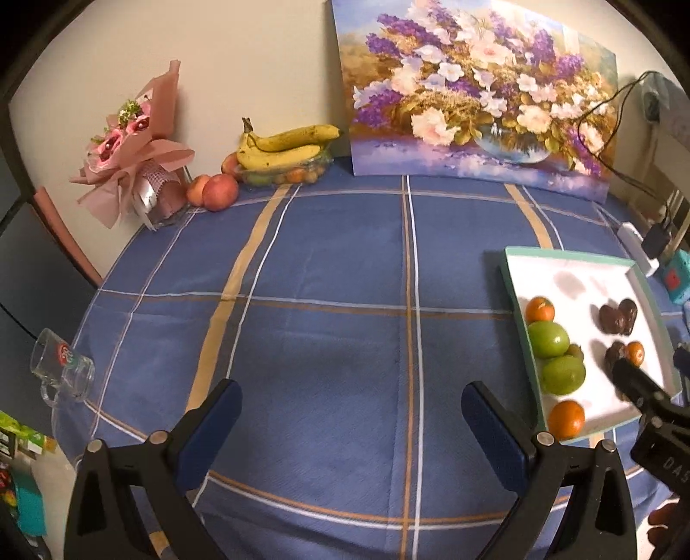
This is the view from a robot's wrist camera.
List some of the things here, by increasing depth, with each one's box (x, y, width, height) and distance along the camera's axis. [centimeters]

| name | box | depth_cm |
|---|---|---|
| green fruit | [540, 355, 46, 40] | 17.7 |
| green fruit | [527, 321, 43, 37] | 20.0 |
| yellow banana | [250, 124, 90, 28] | 40.6 |
| red apple | [203, 174, 36, 38] | 42.6 |
| yellow banana | [237, 121, 85, 49] | 42.6 |
| clear fruit bowl | [235, 147, 98, 42] | 44.4 |
| red apple | [187, 174, 23, 33] | 44.5 |
| red apple | [221, 152, 20, 29] | 45.7 |
| green fruit | [246, 174, 27, 13] | 45.8 |

